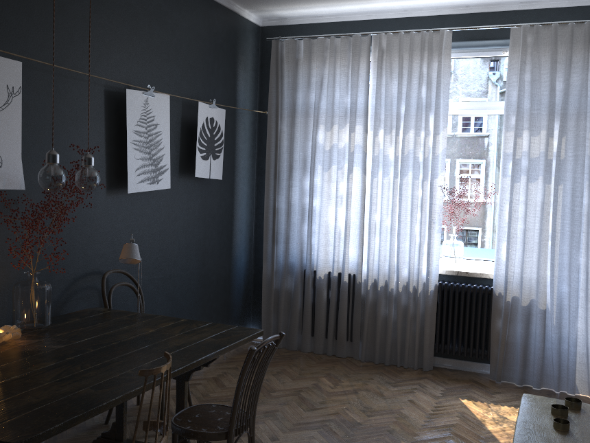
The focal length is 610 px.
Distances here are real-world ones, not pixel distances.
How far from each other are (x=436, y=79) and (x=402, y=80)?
288mm

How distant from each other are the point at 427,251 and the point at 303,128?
1.52 m

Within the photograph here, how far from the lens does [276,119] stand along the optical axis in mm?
5458

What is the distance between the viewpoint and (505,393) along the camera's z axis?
451cm

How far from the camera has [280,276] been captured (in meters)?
5.50

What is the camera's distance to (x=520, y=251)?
4688 mm

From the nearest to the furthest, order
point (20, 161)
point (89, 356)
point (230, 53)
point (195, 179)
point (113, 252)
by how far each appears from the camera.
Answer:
point (89, 356) → point (20, 161) → point (113, 252) → point (195, 179) → point (230, 53)

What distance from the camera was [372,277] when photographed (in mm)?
5166

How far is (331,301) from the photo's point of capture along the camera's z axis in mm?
5324

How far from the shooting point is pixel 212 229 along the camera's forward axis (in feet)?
16.8

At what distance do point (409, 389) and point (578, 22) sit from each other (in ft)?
9.84

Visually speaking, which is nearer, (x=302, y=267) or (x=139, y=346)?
(x=139, y=346)

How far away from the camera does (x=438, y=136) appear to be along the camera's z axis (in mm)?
4870

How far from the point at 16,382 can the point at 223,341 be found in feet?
3.20

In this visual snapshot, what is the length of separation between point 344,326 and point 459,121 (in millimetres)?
2033

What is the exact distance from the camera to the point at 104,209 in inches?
153

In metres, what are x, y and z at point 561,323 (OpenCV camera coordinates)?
(2.03, 0.78, 4.56)

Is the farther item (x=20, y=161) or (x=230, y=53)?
(x=230, y=53)

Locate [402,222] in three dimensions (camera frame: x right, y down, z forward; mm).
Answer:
(889, 11, 5008)

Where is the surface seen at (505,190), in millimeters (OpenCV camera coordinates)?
(1648, -241, 4702)

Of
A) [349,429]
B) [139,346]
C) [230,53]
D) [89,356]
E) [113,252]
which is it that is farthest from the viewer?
[230,53]

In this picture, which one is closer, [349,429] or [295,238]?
[349,429]

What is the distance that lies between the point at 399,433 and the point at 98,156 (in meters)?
2.52
